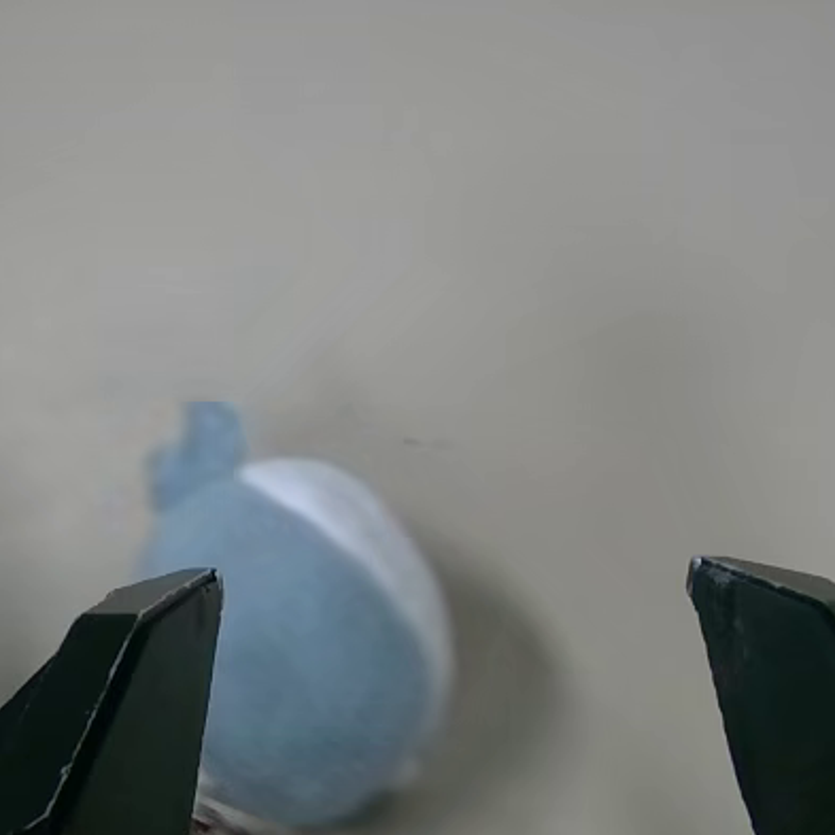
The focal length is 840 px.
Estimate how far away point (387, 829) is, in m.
0.205
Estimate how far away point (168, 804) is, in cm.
8.0
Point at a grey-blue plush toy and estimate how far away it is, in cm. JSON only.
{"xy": [334, 632], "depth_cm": 17.8}
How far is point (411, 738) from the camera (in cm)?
18.6
